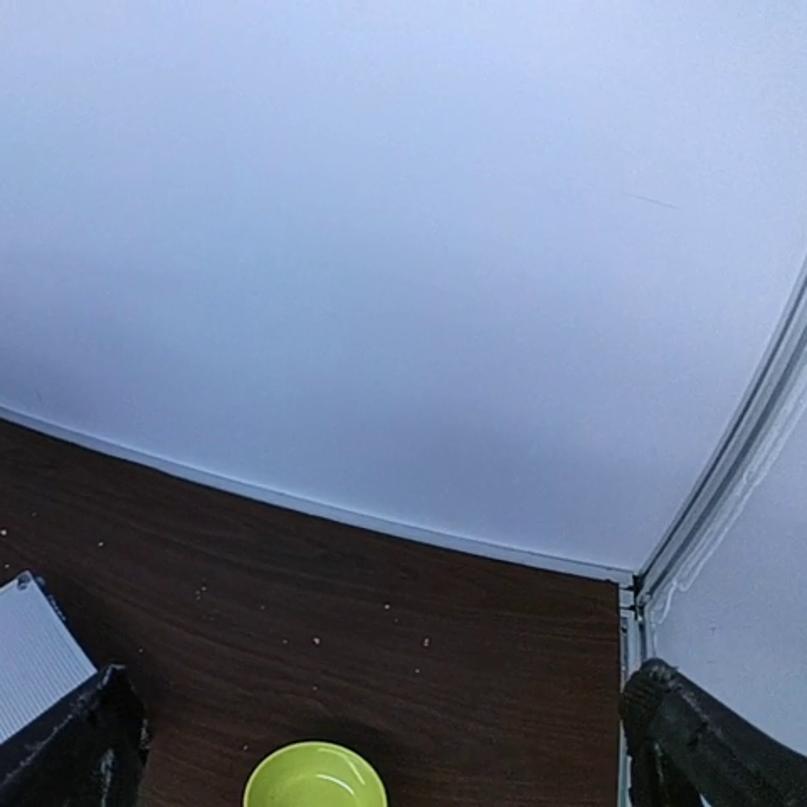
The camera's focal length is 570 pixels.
Is the lime bowl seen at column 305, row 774 leftward or rightward of the gripper? -> Left.
By how much should the gripper move forward to bring its tips level with the lime bowl? -> Around 7.3 inches.
